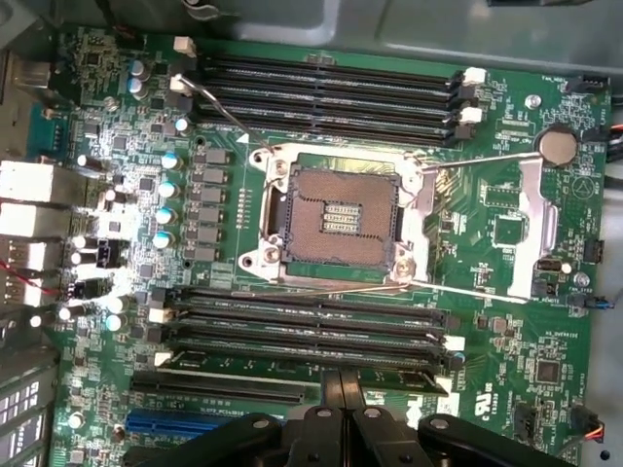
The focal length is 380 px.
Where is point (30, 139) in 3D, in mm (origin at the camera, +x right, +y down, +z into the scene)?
(-143, -50, 194)

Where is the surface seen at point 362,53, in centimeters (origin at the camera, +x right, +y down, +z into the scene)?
(2.8, -10.1, 20.8)

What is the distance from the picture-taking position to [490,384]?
207 millimetres

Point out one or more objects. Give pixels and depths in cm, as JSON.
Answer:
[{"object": "open CPU socket", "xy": [341, 215], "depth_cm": 20.7}, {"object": "ram", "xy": [399, 370], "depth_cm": 20.4}]

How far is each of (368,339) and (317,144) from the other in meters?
0.109

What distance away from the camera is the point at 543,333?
20.8cm

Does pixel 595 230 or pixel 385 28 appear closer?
pixel 385 28

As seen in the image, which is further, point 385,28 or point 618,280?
point 618,280

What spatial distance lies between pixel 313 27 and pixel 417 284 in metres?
0.143

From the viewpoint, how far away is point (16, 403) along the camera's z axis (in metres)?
0.177

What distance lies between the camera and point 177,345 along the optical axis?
0.201 metres

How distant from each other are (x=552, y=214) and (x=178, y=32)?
20.3cm

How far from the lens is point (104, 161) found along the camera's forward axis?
0.207 m

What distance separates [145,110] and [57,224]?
0.075 meters

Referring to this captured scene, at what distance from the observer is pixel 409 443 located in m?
0.088

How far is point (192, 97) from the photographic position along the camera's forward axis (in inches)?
7.54

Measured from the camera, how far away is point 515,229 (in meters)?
0.209
